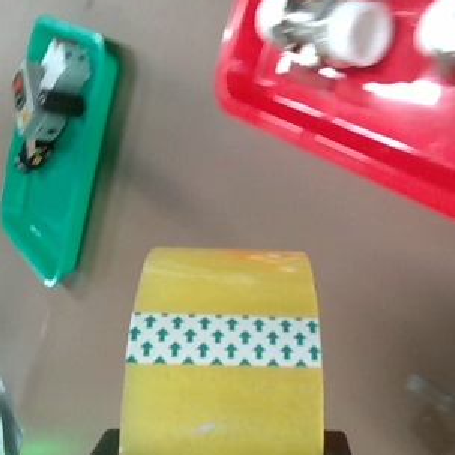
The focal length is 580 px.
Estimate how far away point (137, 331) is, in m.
0.14
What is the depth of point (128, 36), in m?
0.69
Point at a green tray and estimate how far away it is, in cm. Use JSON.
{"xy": [44, 207], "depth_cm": 86.5}
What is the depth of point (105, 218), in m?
0.72
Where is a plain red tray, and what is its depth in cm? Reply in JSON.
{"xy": [391, 122], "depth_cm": 40.1}
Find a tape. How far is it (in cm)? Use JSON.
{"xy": [221, 428], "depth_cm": 13.1}
